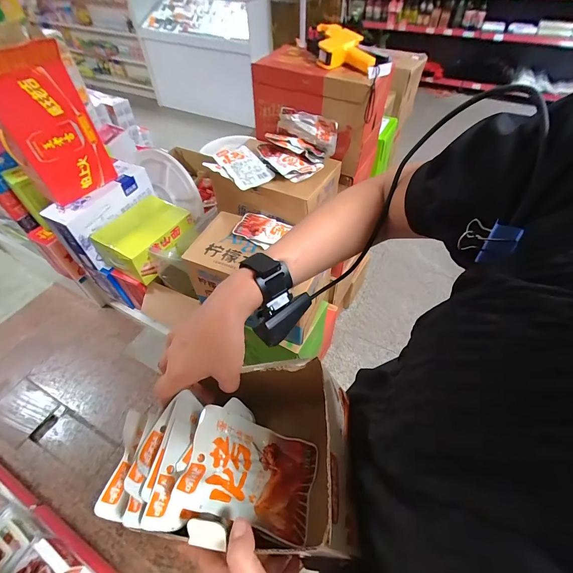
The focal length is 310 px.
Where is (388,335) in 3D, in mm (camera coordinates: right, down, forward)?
(484, 234, 1476)

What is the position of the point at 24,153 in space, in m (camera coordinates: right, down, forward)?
(-0.686, -0.348, 0.818)

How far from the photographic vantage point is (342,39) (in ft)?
2.377

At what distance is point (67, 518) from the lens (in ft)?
3.505

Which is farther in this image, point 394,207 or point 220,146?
point 220,146

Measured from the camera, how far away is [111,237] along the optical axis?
0.976 m

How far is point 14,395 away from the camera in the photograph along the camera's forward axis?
1.316 metres

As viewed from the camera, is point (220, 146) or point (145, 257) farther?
point (220, 146)

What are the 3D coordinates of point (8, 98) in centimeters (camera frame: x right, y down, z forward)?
(-64.8, -44.0, 72.8)

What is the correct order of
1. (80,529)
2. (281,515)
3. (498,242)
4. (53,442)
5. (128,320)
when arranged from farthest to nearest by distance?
(128,320) → (53,442) → (80,529) → (281,515) → (498,242)

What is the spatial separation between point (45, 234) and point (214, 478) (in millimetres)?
1242

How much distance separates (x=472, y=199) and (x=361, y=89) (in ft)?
1.895

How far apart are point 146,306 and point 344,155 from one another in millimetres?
787

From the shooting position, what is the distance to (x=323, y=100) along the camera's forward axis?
2.373 ft

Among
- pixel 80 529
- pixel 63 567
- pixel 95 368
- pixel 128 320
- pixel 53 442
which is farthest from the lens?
pixel 128 320

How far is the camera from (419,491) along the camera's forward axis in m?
0.170

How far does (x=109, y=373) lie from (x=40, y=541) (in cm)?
61.9

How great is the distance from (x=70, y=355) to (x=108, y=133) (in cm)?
102.7

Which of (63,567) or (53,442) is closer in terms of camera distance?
(63,567)

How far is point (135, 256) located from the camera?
3.026 ft

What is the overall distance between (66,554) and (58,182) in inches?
42.27

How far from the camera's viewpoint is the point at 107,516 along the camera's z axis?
28.3 centimetres

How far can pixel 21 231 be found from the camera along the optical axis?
50.28 inches
